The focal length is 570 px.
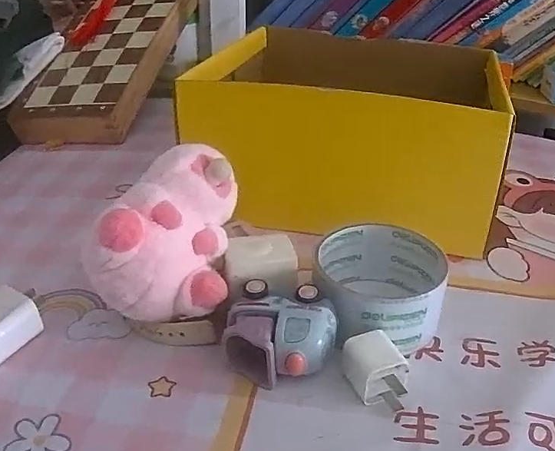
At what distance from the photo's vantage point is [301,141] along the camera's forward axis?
0.399 metres

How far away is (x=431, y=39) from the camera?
710mm

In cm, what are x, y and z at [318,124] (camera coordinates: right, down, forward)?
(2.7, -7.0, 39.0)

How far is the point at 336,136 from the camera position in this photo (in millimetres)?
391

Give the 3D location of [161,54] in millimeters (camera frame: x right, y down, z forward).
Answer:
(-142, -212, 672)

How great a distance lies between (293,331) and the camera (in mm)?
293

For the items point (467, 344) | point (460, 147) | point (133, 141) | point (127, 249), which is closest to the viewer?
point (127, 249)

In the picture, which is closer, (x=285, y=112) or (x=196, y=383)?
(x=196, y=383)

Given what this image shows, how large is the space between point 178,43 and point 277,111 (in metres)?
0.440

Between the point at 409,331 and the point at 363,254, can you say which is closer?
the point at 409,331

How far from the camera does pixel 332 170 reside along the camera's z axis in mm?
405

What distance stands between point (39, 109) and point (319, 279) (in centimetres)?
43.7

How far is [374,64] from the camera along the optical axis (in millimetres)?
561

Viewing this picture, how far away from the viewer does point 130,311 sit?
12.28 inches

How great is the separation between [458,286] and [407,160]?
0.094 meters

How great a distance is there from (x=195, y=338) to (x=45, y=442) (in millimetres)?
106

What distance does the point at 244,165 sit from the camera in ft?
1.386

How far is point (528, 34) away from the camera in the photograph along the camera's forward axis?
26.61 inches

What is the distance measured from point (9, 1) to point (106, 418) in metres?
0.608

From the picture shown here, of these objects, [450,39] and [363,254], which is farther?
[450,39]

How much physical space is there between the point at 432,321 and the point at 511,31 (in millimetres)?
521

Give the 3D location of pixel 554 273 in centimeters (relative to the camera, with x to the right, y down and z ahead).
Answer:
(20.8, 3.0, 39.7)

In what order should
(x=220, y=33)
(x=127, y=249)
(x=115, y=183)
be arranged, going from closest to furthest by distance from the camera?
(x=127, y=249) < (x=115, y=183) < (x=220, y=33)
